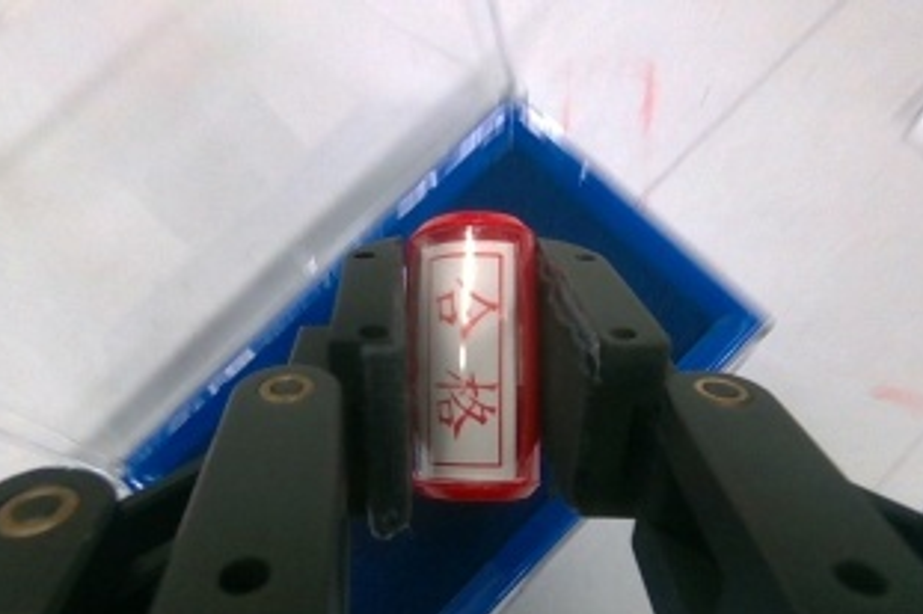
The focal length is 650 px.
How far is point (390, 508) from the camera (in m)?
0.089
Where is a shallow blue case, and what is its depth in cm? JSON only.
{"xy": [434, 576], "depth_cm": 14.4}
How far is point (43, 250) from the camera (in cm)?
17.5
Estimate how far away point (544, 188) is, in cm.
15.9
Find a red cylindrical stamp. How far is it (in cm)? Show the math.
Position in the image: (473, 247)
Edge pixels: (470, 212), (475, 499)
Apparent span = √((475 − 470)² + (499 − 212)²) = 287 px
Physical span ≈ 4.5 cm
Distance from the camera = focal length × physical span ÷ apparent span = 650 × 4.5 ÷ 287 = 10.2 cm
